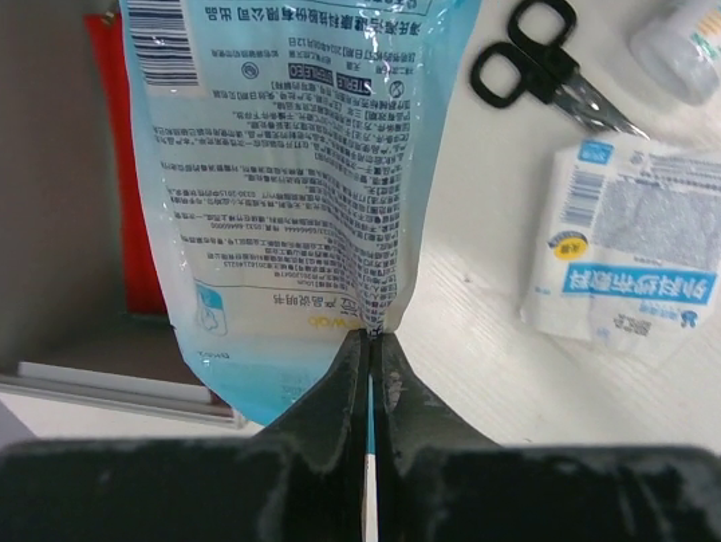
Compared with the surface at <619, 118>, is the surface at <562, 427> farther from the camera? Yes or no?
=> yes
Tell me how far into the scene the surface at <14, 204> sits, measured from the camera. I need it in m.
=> 0.300
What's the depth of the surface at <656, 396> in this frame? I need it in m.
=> 0.296
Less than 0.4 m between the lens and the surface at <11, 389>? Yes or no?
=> yes
